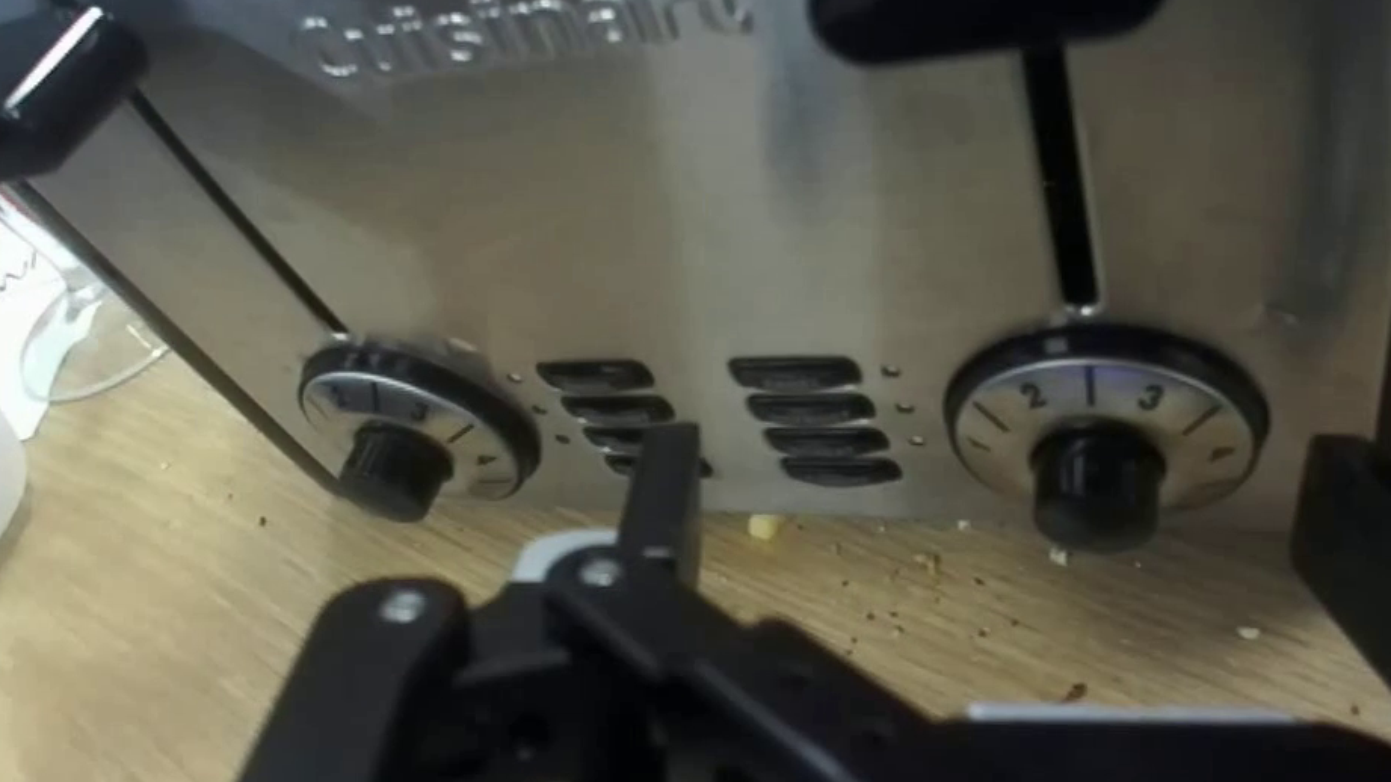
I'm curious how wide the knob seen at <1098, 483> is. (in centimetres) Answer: approximately 1.9 centimetres
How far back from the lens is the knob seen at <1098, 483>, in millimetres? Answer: approximately 171 millimetres
